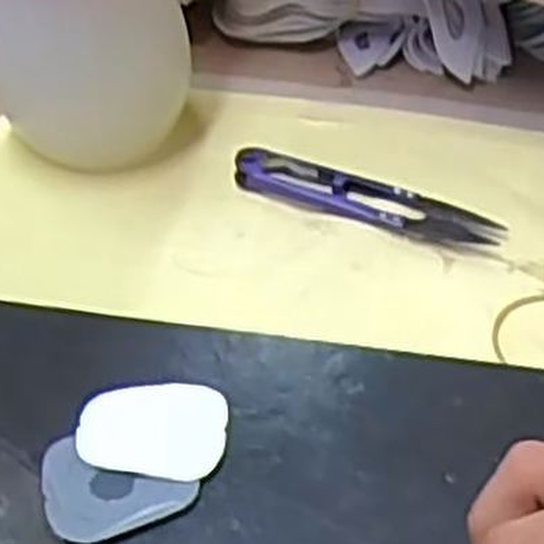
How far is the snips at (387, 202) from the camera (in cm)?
39.9
